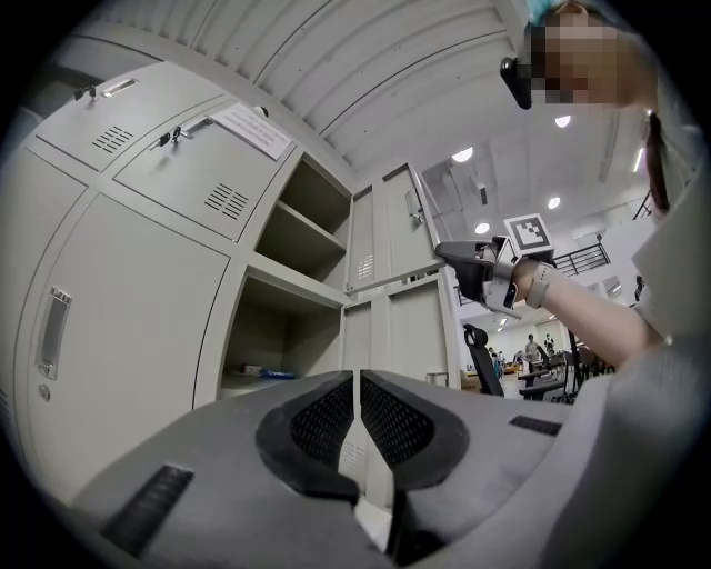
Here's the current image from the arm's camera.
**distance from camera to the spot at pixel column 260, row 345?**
58.3 cm

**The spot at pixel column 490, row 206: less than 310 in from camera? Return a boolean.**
true

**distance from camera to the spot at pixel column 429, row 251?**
33.3 cm

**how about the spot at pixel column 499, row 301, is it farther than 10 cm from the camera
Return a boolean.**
true

